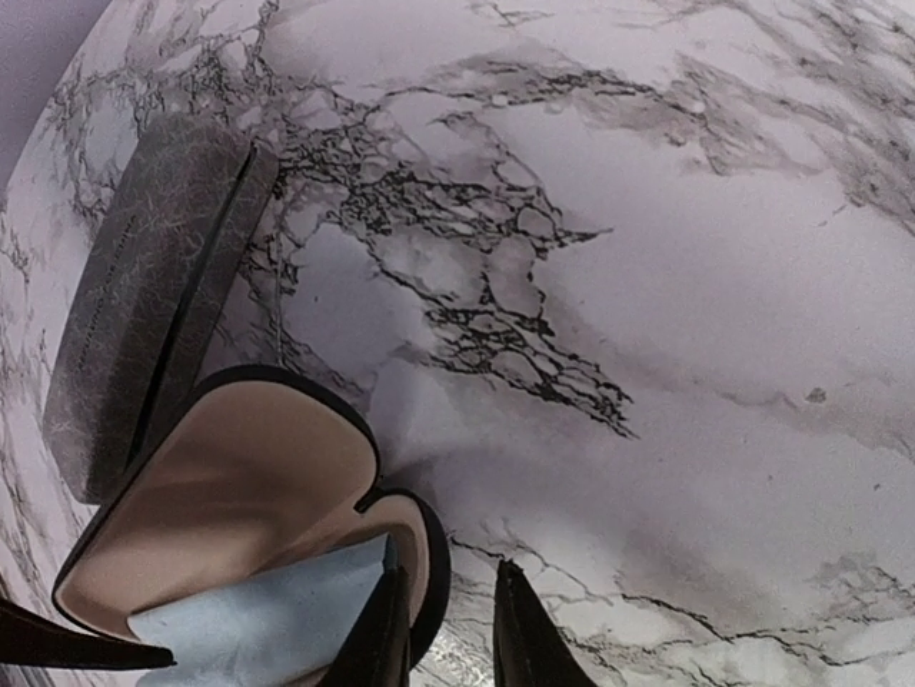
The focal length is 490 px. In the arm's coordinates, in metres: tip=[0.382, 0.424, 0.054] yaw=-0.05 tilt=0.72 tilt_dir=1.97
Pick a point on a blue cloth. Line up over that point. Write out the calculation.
Blue cloth: pixel (278, 626)
Going straight down, the gripper lands at: (503, 545)
Gap right in the picture: about -0.065 m
Gap up in the picture: about -0.029 m
Picture right, in the arm's axes = (cos(yaw), sin(yaw)) = (cos(-0.05), sin(-0.05)) = (0.999, -0.050)
Picture up, in the arm's axes = (-sin(yaw), cos(yaw)) = (0.050, 0.999)
Move = gap right * picture right + gap up * picture up = -0.065 * (0.999, -0.050) + (-0.029) * (0.050, 0.999) = (-0.066, -0.026) m
Target = tip + move = (0.382, 0.424) + (-0.066, -0.026) = (0.316, 0.398) m
Distance to move = sqrt((-0.066)^2 + (-0.026)^2) = 0.071 m
Lined up before moving (within 0.02 m)? 0.071 >= 0.02, so no
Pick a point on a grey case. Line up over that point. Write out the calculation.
Grey case: pixel (192, 196)
Going straight down, the gripper lands at: (503, 545)
Gap right in the picture: about -0.096 m
Gap up in the picture: about 0.112 m
Picture right, in the arm's axes = (cos(yaw), sin(yaw)) = (cos(-0.05), sin(-0.05)) = (0.999, -0.050)
Picture up, in the arm's axes = (-sin(yaw), cos(yaw)) = (0.050, 0.999)
Move = gap right * picture right + gap up * picture up = -0.096 * (0.999, -0.050) + 0.112 * (0.050, 0.999) = (-0.090, 0.117) m
Target = tip + move = (0.382, 0.424) + (-0.090, 0.117) = (0.292, 0.541) m
Distance to move = sqrt((-0.090)^2 + 0.117^2) = 0.148 m
Lined up before moving (within 0.02 m)? 0.148 >= 0.02, so no
